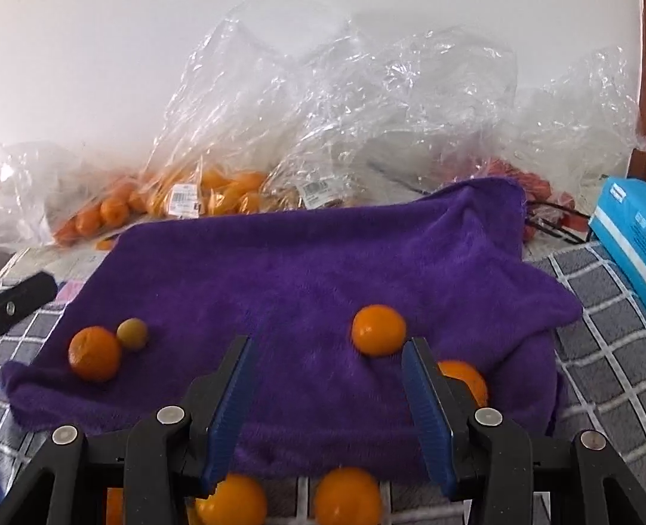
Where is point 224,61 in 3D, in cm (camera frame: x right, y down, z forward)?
(-10.3, -20.7, 33.2)

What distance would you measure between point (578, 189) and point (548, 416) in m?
0.301

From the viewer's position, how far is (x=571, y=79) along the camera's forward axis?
1.031 feet

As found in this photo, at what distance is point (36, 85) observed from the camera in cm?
41.2

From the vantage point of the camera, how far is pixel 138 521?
4.4 cm

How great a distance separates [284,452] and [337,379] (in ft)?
0.209

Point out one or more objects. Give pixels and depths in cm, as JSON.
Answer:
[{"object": "mandarin", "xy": [378, 328], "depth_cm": 21.5}]

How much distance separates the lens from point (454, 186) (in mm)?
318

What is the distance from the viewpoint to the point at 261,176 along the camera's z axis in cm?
40.0

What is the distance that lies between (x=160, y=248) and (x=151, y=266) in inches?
0.86

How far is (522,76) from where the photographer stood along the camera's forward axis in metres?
0.370

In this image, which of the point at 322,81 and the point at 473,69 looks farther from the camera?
the point at 322,81

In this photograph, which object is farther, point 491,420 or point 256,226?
point 256,226

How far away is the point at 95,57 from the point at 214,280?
15.54 inches

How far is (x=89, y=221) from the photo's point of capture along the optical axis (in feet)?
1.339

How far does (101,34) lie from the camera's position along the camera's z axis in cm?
37.3

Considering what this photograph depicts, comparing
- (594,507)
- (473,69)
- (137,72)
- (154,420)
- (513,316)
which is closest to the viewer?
(594,507)

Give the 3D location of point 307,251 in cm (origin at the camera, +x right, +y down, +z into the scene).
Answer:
(-1.4, -0.9, 32.1)
